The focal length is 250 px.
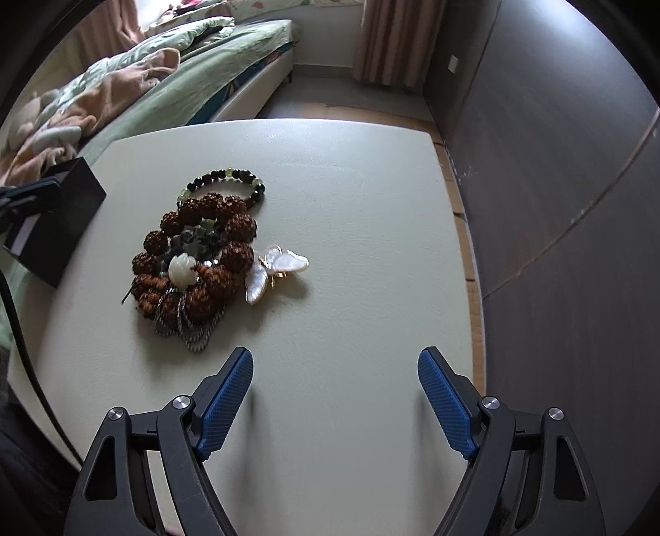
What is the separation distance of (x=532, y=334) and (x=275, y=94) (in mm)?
1543

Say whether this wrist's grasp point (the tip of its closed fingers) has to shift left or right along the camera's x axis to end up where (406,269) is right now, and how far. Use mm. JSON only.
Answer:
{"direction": "right", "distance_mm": 44}

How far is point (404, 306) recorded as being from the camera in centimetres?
14.2

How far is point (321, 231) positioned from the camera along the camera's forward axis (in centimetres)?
16.4

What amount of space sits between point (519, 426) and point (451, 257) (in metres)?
0.120

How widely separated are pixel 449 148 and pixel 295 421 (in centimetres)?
115.6

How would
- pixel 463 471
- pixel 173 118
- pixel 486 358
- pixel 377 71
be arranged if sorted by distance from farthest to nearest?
pixel 377 71
pixel 486 358
pixel 173 118
pixel 463 471

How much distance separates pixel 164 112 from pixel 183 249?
43.1cm

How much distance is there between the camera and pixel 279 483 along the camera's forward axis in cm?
9.7

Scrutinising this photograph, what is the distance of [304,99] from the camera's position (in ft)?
3.532

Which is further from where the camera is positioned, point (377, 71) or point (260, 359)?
point (377, 71)

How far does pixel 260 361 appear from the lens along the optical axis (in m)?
0.127

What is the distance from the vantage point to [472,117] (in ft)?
2.228

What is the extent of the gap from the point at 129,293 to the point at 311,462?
0.514 feet

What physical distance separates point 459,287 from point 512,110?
700 millimetres

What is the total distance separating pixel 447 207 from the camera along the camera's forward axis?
0.177 m

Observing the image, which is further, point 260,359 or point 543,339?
point 543,339

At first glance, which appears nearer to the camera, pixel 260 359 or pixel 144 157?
pixel 260 359

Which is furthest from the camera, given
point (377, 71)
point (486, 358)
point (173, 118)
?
point (377, 71)

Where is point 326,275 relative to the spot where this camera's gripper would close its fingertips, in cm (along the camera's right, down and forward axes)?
(-0.5, -4.2, 2.1)

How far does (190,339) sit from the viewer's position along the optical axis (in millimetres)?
128

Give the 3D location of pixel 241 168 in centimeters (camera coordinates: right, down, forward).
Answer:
(-7.9, -9.9, 19.1)

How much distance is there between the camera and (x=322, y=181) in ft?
0.604

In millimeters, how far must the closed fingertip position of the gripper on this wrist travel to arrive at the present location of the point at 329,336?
11

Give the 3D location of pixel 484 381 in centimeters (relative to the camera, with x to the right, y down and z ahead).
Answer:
(39.1, 25.3, 54.2)

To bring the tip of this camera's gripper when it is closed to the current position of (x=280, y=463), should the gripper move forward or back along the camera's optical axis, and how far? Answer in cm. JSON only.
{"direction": "back", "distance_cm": 2.6}

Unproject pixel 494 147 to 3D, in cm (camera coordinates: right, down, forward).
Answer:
(48.4, -41.1, 57.0)
